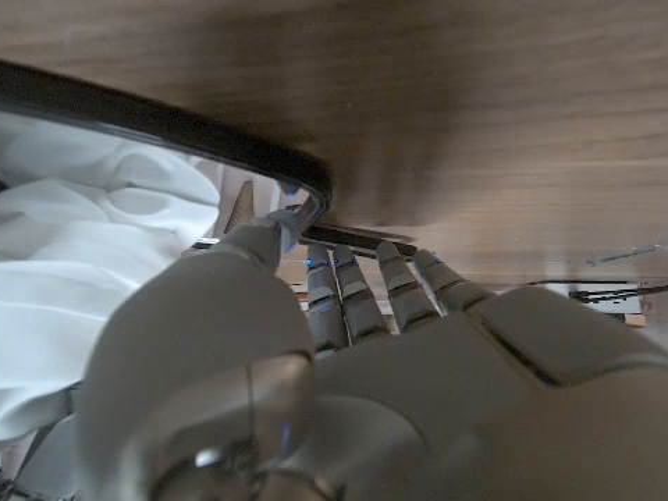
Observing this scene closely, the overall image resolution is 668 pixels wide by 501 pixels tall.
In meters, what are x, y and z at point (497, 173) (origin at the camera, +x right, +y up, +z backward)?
(0.066, 0.029, -0.128)

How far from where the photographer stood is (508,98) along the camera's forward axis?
83 millimetres

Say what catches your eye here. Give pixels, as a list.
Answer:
- mirror glass [45, 144]

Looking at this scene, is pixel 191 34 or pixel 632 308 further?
pixel 632 308

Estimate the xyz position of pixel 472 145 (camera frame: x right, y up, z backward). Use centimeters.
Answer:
(4.7, 3.3, -10.6)

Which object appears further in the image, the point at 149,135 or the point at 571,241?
the point at 571,241

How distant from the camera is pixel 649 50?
68mm

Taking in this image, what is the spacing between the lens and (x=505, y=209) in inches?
6.73

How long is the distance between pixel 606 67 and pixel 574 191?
3.44 inches

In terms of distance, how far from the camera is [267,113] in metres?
0.091

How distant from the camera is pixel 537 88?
0.262 feet

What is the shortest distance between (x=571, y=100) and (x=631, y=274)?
48.5cm

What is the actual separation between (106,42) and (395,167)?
9.4 cm

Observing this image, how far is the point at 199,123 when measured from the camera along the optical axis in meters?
0.088

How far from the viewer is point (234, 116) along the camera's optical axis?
92 mm

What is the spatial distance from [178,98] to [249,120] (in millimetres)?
19

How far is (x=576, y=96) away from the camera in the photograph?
0.082 meters
